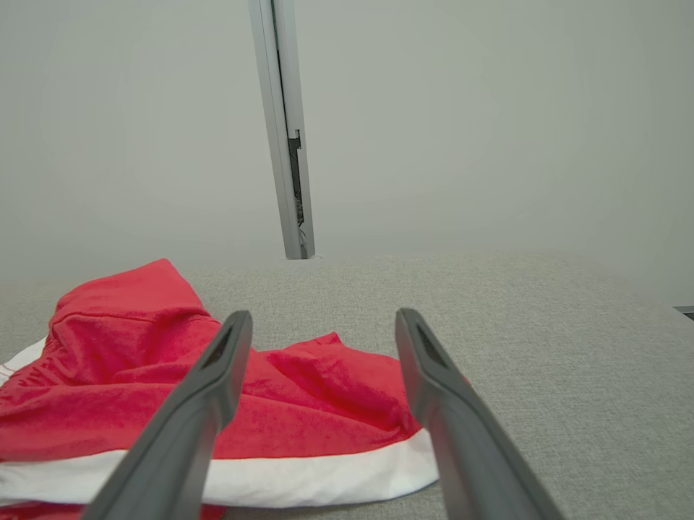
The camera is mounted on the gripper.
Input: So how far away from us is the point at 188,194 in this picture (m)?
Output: approx. 0.743 metres
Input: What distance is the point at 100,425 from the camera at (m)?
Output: approx. 0.169 metres
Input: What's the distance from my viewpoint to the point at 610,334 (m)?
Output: approx. 0.306 metres
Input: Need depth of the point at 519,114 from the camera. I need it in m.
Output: approx. 0.718 metres
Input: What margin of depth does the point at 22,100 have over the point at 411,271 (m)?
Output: approx. 0.234 metres
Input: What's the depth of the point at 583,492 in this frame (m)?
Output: approx. 0.186 metres
